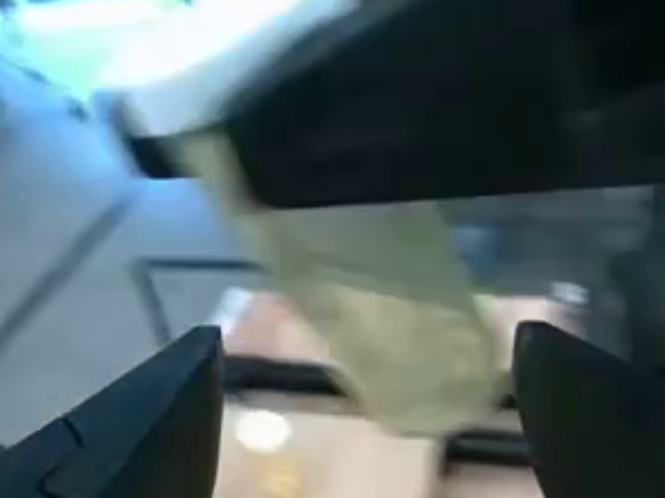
What distance separates pixel (x=312, y=73) from the camera? Give it in m. -> 0.069
Estimate depth: pixel (x=584, y=57). Give it in m. -> 0.074
Measure how far pixel (x=584, y=57) and pixel (x=206, y=298) are from each other. Give it in m. -> 2.198
does pixel (x=366, y=82) exceed 0.03 m in distance from the camera
Reply YES or NO. -> YES
